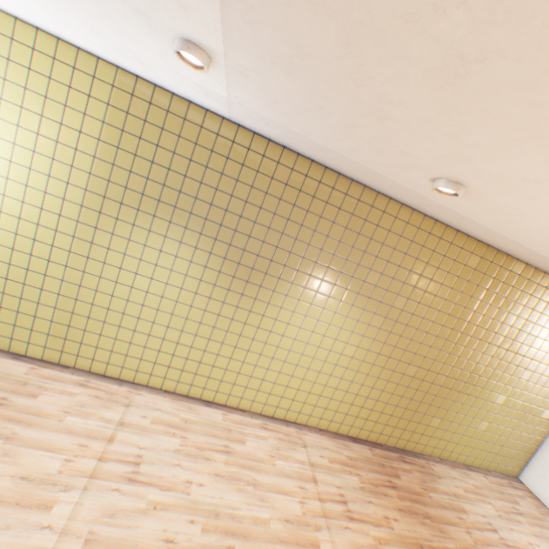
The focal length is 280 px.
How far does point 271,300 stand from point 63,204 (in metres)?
3.30

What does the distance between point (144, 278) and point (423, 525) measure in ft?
18.8

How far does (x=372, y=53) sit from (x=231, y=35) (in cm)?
96

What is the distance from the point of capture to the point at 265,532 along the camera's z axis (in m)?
3.31

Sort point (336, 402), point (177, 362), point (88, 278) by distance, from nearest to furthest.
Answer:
point (88, 278) < point (177, 362) < point (336, 402)

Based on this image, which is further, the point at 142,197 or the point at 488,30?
the point at 142,197

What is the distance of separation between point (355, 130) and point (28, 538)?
467 cm

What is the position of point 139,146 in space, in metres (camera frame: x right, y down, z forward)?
(-1.84, -1.74, 3.78)

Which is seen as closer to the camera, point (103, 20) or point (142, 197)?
point (103, 20)

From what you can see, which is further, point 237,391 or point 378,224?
point 237,391

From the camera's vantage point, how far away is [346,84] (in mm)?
1829

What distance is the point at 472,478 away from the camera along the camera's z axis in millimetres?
5894

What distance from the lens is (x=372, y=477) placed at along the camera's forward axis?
4822 millimetres

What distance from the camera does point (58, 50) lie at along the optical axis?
11.1 ft

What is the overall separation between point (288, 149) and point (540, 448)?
8646mm

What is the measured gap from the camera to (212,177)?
13.2ft

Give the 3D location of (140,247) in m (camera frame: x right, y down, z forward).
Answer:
(-1.99, -0.40, 4.13)

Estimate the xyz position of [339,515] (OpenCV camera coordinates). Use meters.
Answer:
(0.91, 3.37, 3.90)

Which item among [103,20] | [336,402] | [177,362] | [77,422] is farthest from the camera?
[336,402]

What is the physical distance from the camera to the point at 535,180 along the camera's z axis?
205 cm

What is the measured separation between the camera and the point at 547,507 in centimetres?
600

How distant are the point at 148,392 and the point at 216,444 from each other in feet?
4.62

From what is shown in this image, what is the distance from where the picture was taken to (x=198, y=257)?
14.1ft
